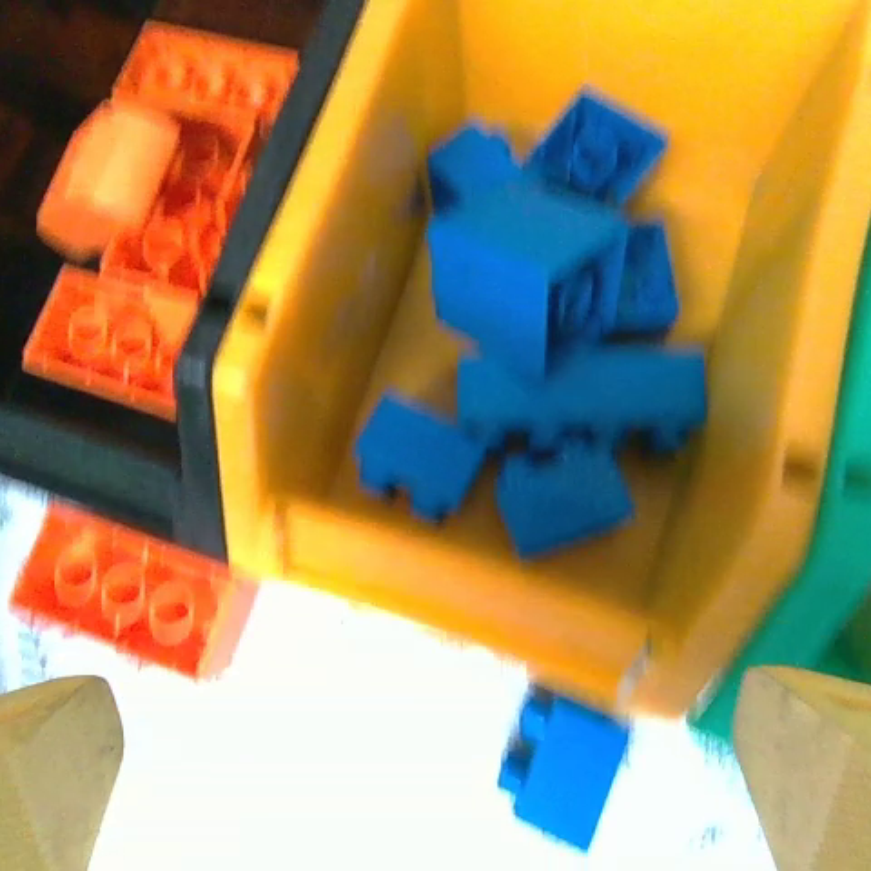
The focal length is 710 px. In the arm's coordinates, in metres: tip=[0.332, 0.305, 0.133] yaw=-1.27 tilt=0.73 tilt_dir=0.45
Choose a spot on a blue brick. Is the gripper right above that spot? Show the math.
Blue brick: at (601, 153)
Where the gripper would land: (477, 668)
Error right in the image ≈ 0.044 m
Error up in the image ≈ 0.146 m
Image right, in the arm's axes = (cos(yaw), sin(yaw)) = (cos(-1.27), sin(-1.27)) = (0.296, -0.955)
Image up, in the arm's axes = (-sin(yaw), cos(yaw)) = (0.955, 0.296)
Move = error right × image right + error up × image up = 0.044 × (0.296, -0.955) + 0.146 × (0.955, 0.296) = (0.152, 0.001) m
Target = tip + move = (0.332, 0.305) + (0.152, 0.001) = (0.484, 0.306) m
Distance to move = √(0.152² + 0.001²) = 0.152 m
Lined up (within 0.02 m)? 0.152 ≥ 0.02, so no
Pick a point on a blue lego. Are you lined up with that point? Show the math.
Blue lego: at (568, 748)
Where the gripper would land: (477, 668)
Error right in the image ≈ 0.023 m
Error up in the image ≈ -0.018 m
Image right, in the arm's axes = (cos(yaw), sin(yaw)) = (cos(-1.27), sin(-1.27)) = (0.296, -0.955)
Image up, in the arm's axes = (-sin(yaw), cos(yaw)) = (0.955, 0.296)
Move = error right × image right + error up × image up = 0.023 × (0.296, -0.955) + (-0.018) × (0.955, 0.296) = (-0.010, -0.027) m
Target = tip + move = (0.332, 0.305) + (-0.010, -0.027) = (0.322, 0.278) m
Distance to move = √((-0.010)² + (-0.027)²) = 0.029 m
Lined up (within 0.02 m)? 0.029 ≥ 0.02, so no
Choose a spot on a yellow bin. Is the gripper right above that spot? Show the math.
Yellow bin: at (773, 98)
Where the gripper would land: (477, 668)
Error right in the image ≈ 0.089 m
Error up in the image ≈ 0.148 m
Image right, in the arm's axes = (cos(yaw), sin(yaw)) = (cos(-1.27), sin(-1.27)) = (0.296, -0.955)
Image up, in the arm's axes = (-sin(yaw), cos(yaw)) = (0.955, 0.296)
Move = error right × image right + error up × image up = 0.089 × (0.296, -0.955) + 0.148 × (0.955, 0.296) = (0.168, -0.041) m
Target = tip + move = (0.332, 0.305) + (0.168, -0.041) = (0.500, 0.264) m
Distance to move = √(0.168² + (-0.041)²) = 0.173 m
Lined up (within 0.02 m)? 0.173 ≥ 0.02, so no
